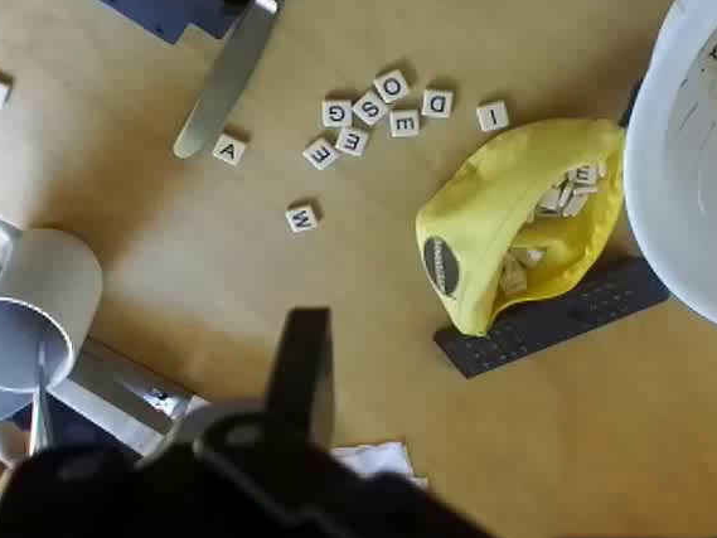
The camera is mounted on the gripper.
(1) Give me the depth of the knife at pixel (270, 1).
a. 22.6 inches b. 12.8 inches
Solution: a. 22.6 inches
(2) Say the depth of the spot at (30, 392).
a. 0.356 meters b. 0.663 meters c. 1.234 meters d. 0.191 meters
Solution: b. 0.663 meters
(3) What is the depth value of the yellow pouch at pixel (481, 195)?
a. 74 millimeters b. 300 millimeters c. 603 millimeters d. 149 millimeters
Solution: c. 603 millimeters
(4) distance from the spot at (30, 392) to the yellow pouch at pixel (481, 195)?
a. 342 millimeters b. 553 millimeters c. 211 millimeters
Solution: a. 342 millimeters
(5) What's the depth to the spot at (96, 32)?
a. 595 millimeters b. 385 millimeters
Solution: a. 595 millimeters
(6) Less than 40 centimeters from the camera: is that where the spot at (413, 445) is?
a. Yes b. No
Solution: b. No
